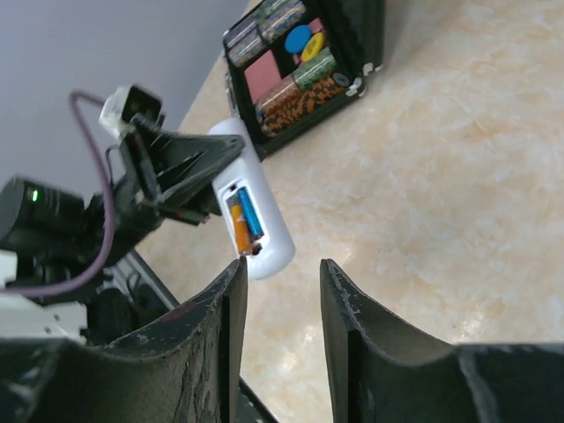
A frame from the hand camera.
1. How far do the arm's fingertips sit from the orange battery near (242, 233), in millimeters? Digits only.
137
2. On which side, left or right, of the fingers is the blue battery near (248, 209)?
left
